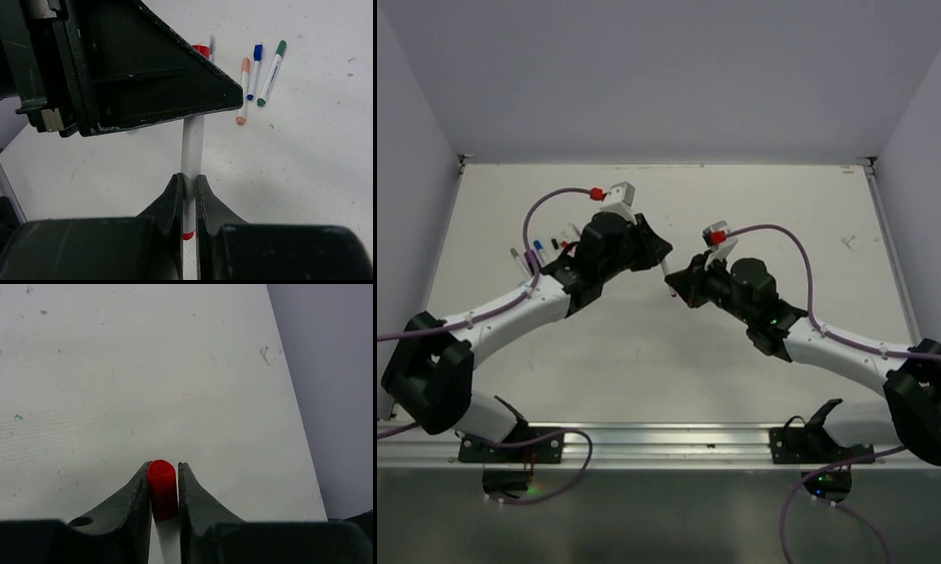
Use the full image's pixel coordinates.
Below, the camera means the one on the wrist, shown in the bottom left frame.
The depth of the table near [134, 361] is 14.3 inches.
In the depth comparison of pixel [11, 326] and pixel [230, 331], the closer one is pixel [11, 326].
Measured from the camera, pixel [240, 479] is 18.0 inches away.
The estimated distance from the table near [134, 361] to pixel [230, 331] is 9.6 inches.
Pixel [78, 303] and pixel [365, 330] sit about 22.6 inches from each other.
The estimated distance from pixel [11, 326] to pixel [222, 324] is 14.0 inches.
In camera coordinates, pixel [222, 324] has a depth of 19.9 inches.
